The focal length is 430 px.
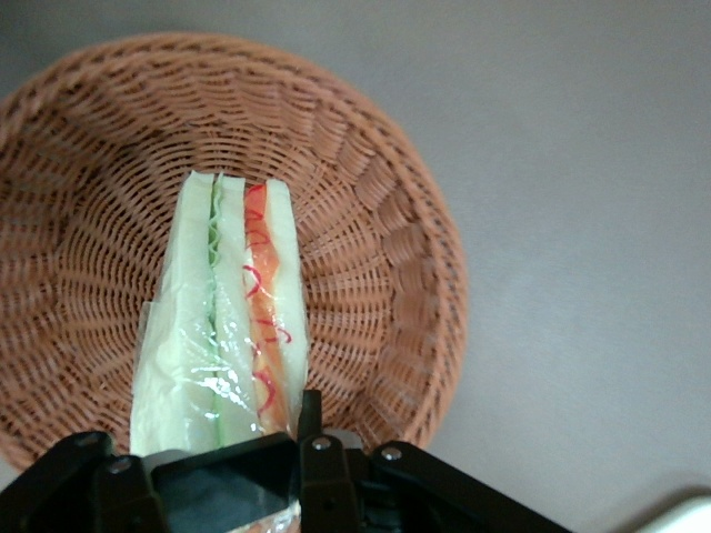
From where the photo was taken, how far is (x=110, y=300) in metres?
0.274

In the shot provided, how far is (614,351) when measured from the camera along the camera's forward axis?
0.985 feet

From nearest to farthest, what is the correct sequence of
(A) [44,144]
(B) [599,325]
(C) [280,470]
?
1. (C) [280,470]
2. (A) [44,144]
3. (B) [599,325]

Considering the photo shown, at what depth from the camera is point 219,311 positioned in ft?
0.581

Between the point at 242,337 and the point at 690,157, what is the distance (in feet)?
0.980

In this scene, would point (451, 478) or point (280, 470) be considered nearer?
point (451, 478)

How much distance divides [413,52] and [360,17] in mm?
39

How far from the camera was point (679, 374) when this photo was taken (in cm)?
30.3

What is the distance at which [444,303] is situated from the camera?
0.231 meters

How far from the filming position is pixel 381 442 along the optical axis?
0.850 feet

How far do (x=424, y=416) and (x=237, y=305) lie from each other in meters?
0.129

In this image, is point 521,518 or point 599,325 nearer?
point 521,518

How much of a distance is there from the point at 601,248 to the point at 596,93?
0.325 feet

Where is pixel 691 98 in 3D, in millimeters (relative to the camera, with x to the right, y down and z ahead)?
(210, -110, 271)

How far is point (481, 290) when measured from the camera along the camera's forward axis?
29.2 centimetres

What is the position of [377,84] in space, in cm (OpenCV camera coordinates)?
(1.2, -11.7, 26.9)

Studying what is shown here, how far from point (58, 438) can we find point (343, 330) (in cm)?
18.8

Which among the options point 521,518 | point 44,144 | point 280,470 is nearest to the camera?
point 521,518

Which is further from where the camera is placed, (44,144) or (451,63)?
(451,63)

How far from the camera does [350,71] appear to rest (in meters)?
0.267

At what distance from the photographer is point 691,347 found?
300mm

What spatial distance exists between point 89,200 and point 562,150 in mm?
299

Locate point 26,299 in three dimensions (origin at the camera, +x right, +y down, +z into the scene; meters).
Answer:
(-0.204, 0.017, 0.263)
